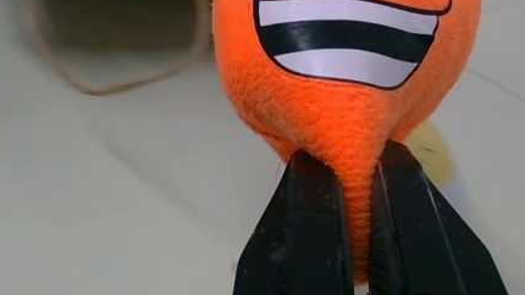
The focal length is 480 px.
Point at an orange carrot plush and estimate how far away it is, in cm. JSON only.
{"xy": [347, 4], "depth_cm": 9.2}
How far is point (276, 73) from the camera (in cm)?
9.1
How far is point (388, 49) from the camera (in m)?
0.091
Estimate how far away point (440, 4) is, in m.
0.099
